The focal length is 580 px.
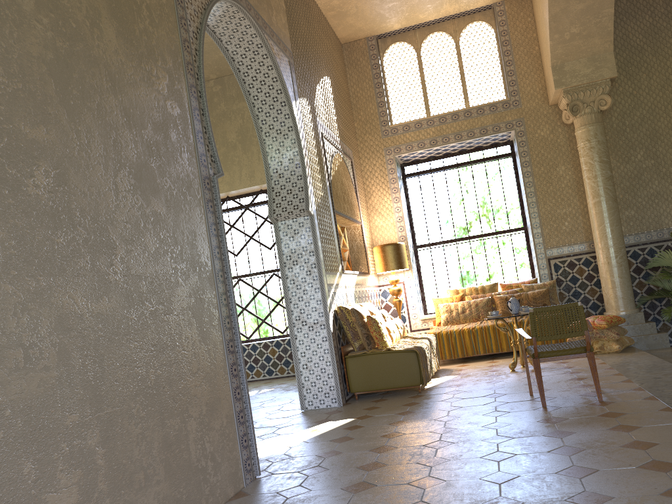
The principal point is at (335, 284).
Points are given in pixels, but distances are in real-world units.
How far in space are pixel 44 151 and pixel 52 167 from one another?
110mm

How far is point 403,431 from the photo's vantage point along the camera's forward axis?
692 cm

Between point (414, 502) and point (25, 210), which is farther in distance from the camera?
point (414, 502)

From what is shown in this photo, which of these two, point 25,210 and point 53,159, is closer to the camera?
point 25,210

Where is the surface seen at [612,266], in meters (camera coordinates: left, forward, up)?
(-5.70, 11.97, 0.36)

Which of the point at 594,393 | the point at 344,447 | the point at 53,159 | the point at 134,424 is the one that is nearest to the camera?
the point at 53,159

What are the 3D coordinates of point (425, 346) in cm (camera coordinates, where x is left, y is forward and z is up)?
(-156, 1011, -109)

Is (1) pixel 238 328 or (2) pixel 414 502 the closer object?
(2) pixel 414 502

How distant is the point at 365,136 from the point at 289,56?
16.0ft

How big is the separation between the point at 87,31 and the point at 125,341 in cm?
232

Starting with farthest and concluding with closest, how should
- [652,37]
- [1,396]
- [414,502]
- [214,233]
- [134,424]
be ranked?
[652,37] > [214,233] > [414,502] > [134,424] > [1,396]

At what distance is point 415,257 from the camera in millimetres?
14832

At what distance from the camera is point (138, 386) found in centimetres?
424

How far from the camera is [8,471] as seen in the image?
304cm

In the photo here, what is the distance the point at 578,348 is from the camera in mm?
7177

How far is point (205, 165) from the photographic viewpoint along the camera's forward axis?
587cm

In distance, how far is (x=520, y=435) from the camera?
5957mm

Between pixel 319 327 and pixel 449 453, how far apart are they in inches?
158

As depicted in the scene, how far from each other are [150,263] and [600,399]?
5387 mm

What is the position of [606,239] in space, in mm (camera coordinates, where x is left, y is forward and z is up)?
(-5584, 12015, 922)

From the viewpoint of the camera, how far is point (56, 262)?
363 cm

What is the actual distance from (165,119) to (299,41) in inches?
234

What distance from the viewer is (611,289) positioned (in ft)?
39.4
